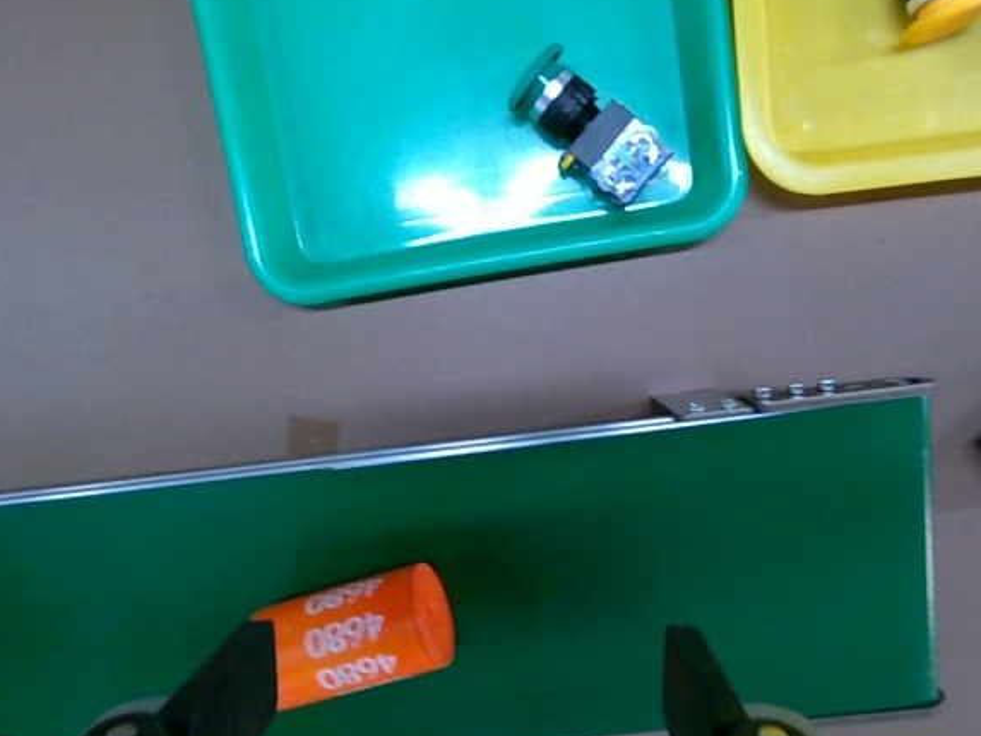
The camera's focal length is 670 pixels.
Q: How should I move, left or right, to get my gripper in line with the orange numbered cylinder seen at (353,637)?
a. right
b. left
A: b.
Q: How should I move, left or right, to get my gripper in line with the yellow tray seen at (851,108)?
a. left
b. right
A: b.
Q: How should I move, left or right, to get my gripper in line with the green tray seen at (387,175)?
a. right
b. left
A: b.
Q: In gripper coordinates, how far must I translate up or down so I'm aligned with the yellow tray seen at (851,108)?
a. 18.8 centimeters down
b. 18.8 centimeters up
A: b.
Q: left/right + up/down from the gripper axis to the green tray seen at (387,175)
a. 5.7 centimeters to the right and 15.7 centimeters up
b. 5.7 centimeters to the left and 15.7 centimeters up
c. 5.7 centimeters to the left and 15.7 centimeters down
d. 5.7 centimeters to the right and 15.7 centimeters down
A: b.
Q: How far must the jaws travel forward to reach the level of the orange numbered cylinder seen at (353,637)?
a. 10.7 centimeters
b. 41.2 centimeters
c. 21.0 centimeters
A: a.
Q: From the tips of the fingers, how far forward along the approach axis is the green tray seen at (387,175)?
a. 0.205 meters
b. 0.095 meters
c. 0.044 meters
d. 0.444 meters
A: a.
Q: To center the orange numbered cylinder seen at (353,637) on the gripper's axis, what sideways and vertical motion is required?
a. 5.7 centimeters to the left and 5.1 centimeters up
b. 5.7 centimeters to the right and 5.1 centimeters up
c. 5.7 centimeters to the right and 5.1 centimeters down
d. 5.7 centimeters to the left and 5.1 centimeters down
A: d.
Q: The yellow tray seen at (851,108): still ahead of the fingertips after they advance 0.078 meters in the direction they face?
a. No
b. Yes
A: b.
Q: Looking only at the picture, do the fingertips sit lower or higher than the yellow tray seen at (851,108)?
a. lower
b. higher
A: a.
